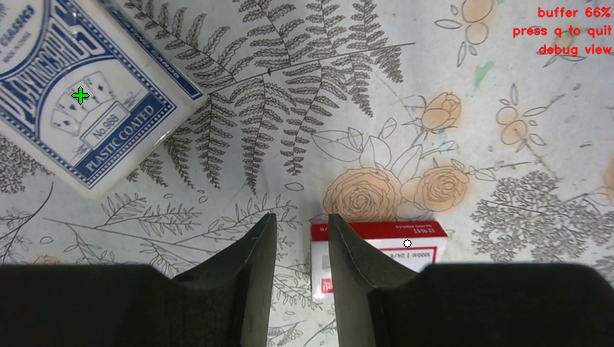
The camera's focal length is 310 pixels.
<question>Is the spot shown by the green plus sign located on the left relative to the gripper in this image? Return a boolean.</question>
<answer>true</answer>
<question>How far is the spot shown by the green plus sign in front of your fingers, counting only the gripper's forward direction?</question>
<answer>Counting only the direction the gripper points, the spot shown by the green plus sign is ahead of the jaw tips by 1.5 cm.</answer>
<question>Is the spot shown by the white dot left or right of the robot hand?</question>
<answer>The spot shown by the white dot lies to the gripper's right.</answer>
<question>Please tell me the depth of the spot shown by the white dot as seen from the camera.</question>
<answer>In this image, the depth of the spot shown by the white dot is roughly 15.3 cm.</answer>
